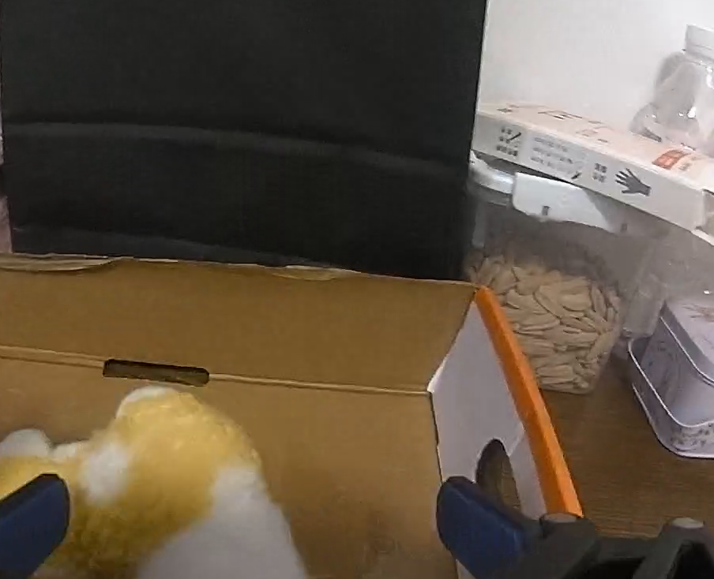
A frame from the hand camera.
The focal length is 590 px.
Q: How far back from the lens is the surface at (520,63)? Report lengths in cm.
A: I'd say 34.4 cm.
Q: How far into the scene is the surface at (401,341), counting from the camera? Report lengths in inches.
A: 11.4 in, roughly.
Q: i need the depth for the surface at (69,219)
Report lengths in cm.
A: Somewhere near 30.2 cm.
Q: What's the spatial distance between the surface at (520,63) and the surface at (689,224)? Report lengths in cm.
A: roughly 16.4 cm
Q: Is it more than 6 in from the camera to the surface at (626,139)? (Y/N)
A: Y
